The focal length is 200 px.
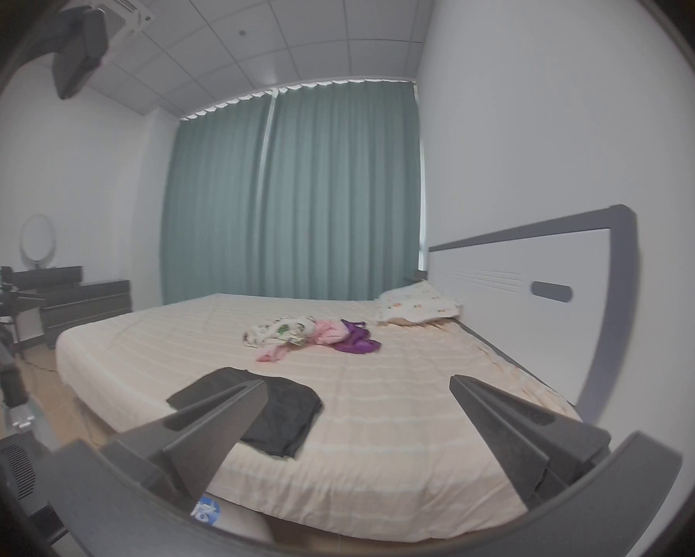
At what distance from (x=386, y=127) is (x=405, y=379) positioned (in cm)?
231.2

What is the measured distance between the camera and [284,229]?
2000 mm

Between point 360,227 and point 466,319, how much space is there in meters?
1.36

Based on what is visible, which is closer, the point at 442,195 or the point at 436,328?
the point at 436,328

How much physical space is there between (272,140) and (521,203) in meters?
2.40

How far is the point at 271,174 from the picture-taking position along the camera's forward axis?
1.96m

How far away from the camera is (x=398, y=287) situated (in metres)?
2.00

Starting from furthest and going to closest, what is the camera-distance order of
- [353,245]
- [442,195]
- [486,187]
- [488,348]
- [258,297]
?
[353,245]
[258,297]
[442,195]
[486,187]
[488,348]

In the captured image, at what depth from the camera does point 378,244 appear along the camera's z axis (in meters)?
1.95

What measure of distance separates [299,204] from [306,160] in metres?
0.48

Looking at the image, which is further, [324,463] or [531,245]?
[531,245]

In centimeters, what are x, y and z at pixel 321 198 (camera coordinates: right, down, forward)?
(-26.5, -80.1, 194.5)

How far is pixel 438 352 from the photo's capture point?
67.7cm

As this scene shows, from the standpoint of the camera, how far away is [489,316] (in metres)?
0.68

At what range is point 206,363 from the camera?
1.789 feet

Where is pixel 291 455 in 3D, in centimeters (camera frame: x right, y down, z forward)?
(-10.0, 30.5, 27.1)

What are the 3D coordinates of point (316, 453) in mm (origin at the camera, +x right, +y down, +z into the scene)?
(-56, 305, 281)

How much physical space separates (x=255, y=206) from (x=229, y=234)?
43.3 cm

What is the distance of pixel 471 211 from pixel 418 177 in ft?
3.92

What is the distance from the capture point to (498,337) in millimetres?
600

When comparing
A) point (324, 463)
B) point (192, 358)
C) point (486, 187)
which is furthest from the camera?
point (486, 187)

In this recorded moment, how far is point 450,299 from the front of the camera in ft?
3.41

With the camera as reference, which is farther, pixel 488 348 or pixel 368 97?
pixel 368 97
